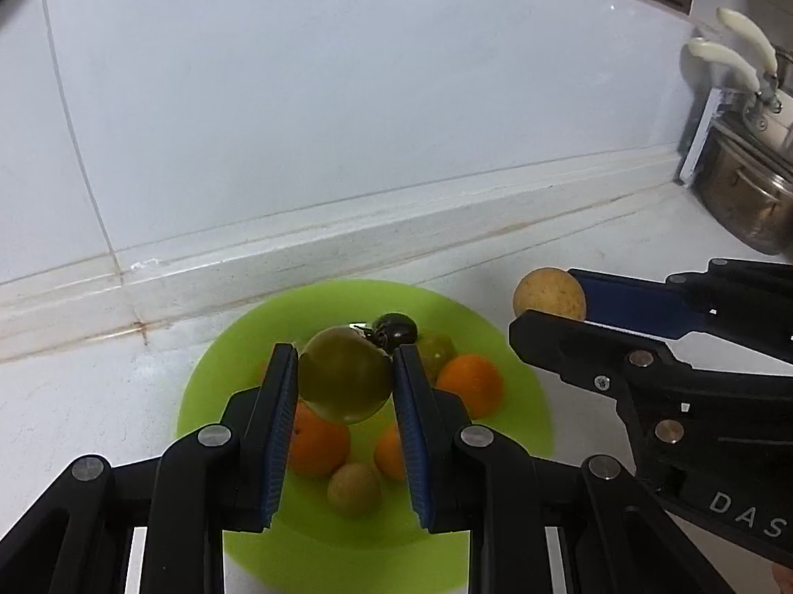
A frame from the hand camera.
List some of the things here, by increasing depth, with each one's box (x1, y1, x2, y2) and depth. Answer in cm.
1. orange fruit: [288, 402, 350, 478]; 20.1 cm
2. orange fruit: [373, 423, 406, 481]; 20.3 cm
3. orange fruit: [436, 354, 503, 420]; 22.6 cm
4. dark round fruit: [372, 313, 418, 355]; 27.0 cm

